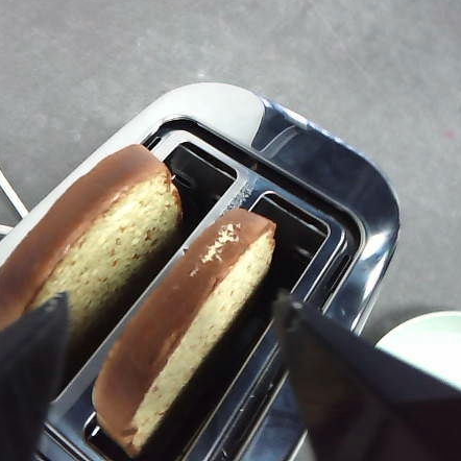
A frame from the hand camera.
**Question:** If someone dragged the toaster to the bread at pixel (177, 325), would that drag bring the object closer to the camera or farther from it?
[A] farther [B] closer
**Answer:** [B] closer

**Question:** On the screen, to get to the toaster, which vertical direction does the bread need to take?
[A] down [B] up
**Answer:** [B] up

